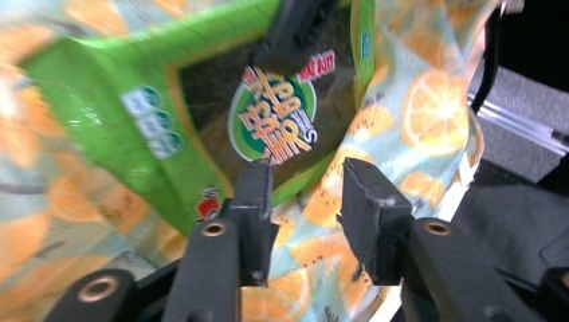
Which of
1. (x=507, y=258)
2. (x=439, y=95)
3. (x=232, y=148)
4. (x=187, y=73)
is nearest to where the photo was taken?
(x=187, y=73)

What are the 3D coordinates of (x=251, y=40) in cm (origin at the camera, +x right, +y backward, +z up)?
(-1.2, -10.7, 4.4)

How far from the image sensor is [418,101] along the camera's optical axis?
16.4cm

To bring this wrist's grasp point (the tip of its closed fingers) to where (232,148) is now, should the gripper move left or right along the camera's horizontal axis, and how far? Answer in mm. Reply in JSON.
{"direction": "left", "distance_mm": 35}

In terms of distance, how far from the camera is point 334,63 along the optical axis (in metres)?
0.152

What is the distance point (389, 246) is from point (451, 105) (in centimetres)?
12.5

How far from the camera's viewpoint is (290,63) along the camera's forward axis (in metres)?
0.117

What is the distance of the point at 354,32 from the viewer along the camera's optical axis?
0.151m

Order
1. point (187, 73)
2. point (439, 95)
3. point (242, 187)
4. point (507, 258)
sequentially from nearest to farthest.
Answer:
point (242, 187)
point (187, 73)
point (439, 95)
point (507, 258)

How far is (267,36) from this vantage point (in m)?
0.107

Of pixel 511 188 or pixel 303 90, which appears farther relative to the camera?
pixel 511 188

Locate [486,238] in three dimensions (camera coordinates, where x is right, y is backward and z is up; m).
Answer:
(0.168, -0.240, -0.064)

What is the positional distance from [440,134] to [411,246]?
0.116 metres

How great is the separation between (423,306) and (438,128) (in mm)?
124

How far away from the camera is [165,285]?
0.068m

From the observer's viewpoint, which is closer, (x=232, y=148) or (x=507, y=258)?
(x=232, y=148)

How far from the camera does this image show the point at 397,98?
0.540 ft

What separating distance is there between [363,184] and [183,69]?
8.3 centimetres

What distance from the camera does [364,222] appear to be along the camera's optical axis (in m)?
0.081

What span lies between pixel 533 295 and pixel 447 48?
144 millimetres

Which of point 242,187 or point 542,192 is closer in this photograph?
point 242,187

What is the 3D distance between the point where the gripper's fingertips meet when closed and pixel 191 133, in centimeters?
5.7

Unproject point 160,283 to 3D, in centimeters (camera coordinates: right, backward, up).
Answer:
(-2.9, -6.7, -2.8)

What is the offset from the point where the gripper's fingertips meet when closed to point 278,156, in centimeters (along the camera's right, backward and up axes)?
(-1.3, -4.2, 1.0)

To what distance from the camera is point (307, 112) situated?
15.4 cm

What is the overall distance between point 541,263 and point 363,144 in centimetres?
18.8

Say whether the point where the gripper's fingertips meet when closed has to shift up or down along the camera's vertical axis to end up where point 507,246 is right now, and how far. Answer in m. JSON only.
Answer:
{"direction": "down", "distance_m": 0.062}
